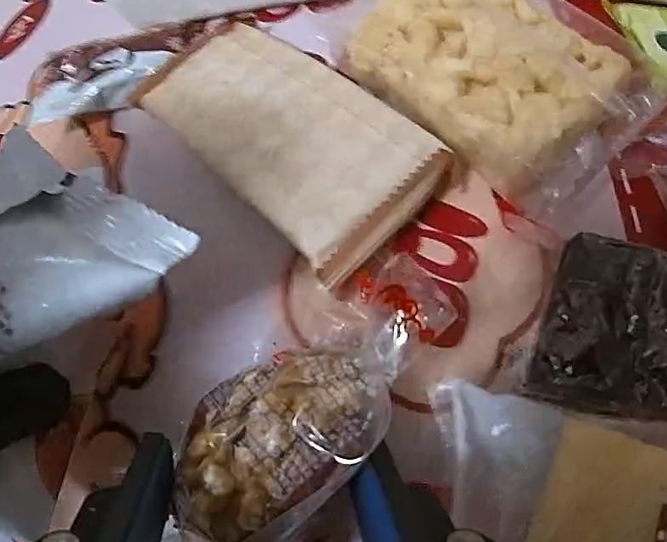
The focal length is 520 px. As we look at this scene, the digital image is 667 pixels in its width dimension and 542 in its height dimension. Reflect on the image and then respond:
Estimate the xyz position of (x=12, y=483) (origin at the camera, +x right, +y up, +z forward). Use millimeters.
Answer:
(-82, -55, 108)

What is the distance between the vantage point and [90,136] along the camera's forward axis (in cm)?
21.0

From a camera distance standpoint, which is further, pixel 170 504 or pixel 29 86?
pixel 29 86

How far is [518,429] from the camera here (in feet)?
0.361

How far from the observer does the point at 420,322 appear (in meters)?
0.141

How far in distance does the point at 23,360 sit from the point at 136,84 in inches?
5.12

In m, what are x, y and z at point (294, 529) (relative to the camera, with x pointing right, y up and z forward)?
(-0.007, -0.054, 0.100)

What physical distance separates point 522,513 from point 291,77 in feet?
0.483

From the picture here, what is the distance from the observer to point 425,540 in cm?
7.9

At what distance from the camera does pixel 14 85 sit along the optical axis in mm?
255

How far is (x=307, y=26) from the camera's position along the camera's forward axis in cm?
20.0

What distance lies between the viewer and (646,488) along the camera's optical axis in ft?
0.285

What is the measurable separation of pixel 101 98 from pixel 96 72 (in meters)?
0.014

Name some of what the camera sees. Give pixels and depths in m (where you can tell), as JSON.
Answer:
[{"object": "cracker pack", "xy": [302, 167], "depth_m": 0.154}, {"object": "dark bar", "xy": [614, 321], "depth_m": 0.111}, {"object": "clear-wrapped nut snack", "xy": [282, 438]}, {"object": "puffed-rice bar", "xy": [486, 72], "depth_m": 0.137}]

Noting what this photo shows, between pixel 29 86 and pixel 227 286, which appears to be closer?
pixel 227 286

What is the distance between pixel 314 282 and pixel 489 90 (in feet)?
0.249

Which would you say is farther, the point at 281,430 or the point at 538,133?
the point at 538,133

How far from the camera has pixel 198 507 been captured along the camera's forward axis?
3.87 inches
